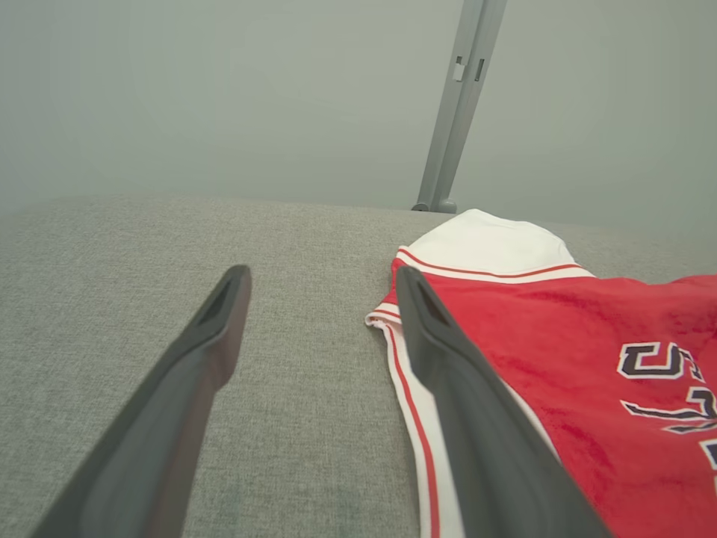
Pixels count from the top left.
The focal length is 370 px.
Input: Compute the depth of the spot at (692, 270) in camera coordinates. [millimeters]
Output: About 387 mm.
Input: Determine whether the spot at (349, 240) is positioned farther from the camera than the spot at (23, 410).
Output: Yep.
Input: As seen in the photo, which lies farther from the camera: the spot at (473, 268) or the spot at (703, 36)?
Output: The spot at (703, 36).
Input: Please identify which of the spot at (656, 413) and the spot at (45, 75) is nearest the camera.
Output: The spot at (656, 413).
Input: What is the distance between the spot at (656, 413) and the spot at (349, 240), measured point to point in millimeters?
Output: About 235 mm.
